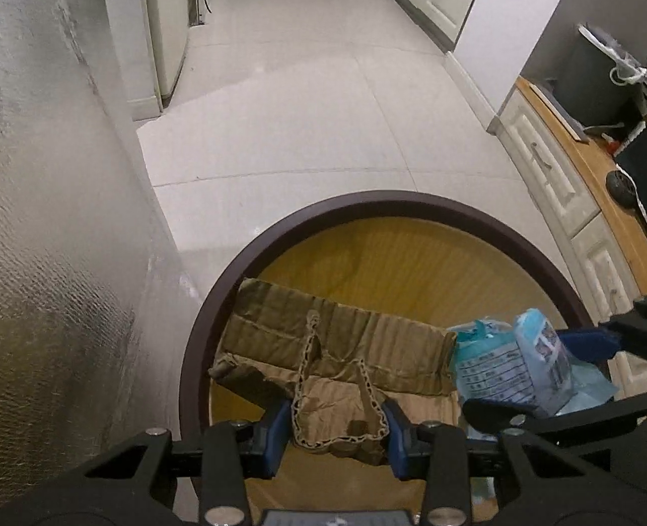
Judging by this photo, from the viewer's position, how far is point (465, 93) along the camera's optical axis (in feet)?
4.145

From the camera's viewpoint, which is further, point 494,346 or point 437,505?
point 494,346

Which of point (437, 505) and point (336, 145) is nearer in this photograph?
point (437, 505)

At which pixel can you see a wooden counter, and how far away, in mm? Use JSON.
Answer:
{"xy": [599, 189], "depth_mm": 746}

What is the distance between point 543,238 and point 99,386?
108.2cm

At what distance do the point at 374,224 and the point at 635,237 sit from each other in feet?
2.753

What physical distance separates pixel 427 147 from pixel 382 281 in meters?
0.890

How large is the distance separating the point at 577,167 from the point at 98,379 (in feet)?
3.535

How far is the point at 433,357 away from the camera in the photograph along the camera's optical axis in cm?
17.3

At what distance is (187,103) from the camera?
41.50 inches

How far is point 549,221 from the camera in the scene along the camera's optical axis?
96.7 cm

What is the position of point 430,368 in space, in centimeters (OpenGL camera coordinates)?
(5.2, -5.0, -17.3)

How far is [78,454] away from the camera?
0.196 m

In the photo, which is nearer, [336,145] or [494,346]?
[494,346]

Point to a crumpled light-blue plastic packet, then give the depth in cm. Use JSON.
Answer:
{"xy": [508, 365], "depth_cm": 16.1}

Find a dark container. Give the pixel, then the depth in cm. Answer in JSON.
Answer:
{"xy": [593, 83], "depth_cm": 76.7}

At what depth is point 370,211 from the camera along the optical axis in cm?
23.0

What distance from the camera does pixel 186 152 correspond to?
0.938 meters

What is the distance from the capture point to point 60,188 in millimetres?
206

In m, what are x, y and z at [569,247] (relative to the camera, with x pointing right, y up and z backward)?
(0.680, 0.069, -0.891)
